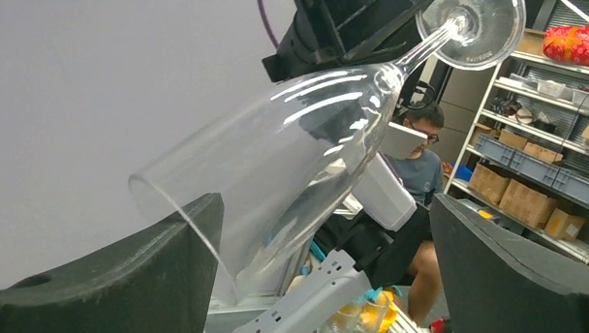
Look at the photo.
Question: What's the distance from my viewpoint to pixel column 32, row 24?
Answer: 582 mm

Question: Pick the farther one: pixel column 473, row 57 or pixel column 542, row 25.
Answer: Pixel column 542, row 25

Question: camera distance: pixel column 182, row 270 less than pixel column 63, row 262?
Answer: Yes

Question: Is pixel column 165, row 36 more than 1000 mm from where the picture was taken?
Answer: No

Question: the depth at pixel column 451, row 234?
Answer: 120 mm

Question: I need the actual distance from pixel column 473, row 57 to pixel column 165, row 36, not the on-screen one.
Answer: 522 mm

